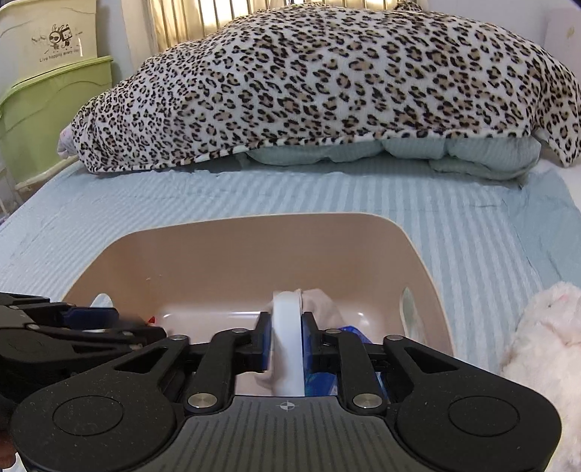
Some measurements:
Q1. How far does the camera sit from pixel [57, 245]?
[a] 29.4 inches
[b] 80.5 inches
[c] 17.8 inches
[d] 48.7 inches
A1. [c]

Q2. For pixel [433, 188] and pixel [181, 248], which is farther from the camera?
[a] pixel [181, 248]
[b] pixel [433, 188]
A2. [b]

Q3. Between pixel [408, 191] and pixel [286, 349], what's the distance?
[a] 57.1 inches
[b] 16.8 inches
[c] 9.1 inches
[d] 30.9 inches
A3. [b]

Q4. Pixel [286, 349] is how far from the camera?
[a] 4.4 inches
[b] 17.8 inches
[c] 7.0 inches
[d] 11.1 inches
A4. [a]

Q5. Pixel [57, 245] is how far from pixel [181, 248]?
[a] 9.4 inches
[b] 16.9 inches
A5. [b]

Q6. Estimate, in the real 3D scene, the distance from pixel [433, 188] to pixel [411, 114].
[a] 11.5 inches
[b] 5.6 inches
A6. [b]

